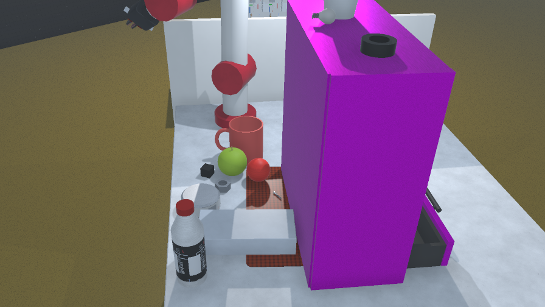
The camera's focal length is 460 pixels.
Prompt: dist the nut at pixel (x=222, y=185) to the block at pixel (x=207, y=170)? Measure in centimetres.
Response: approximately 5.4 centimetres

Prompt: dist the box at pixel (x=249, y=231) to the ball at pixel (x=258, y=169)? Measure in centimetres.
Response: approximately 20.9 centimetres

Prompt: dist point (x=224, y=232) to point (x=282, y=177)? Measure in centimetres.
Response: approximately 27.6 centimetres

